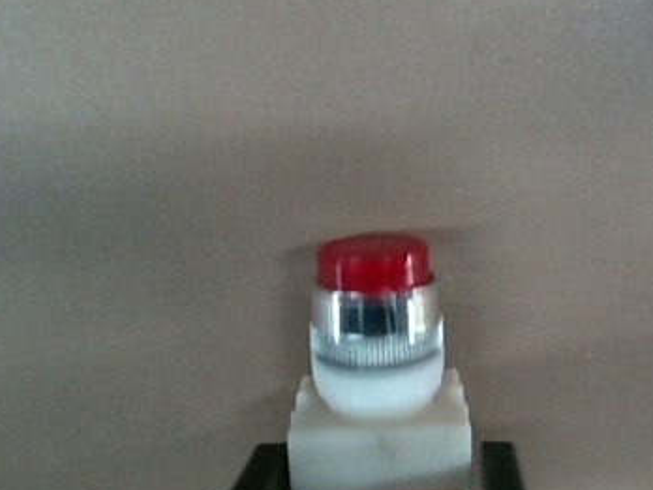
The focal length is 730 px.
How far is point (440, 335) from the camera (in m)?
0.152
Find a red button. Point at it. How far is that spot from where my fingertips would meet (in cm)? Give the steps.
Where the fingertips would meet: at (386, 484), depth ≈ 16.4 cm
Red button: at (378, 261), depth ≈ 14.3 cm
Ahead = object depth - fingertip depth = 14.3 - 16.4 = -2.1 cm
Right of the fingertips ≈ 0.0 cm
Down from the fingertips ≈ -5.2 cm
Total distance = sqrt(ahead^2 + right^2 + down^2) = sqrt((-2.1)^2 + 0.0^2 + (-5.2)^2) = 5.6 cm
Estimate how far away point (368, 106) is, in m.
0.157
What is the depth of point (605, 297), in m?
0.170
